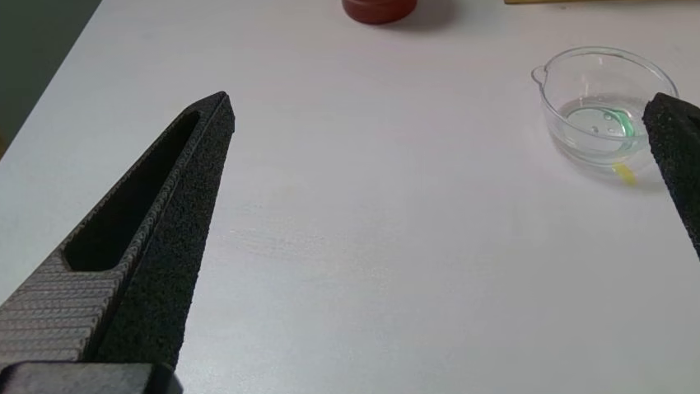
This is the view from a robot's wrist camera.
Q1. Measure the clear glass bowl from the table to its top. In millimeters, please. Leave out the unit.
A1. 23

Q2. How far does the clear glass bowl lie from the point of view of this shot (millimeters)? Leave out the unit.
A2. 395

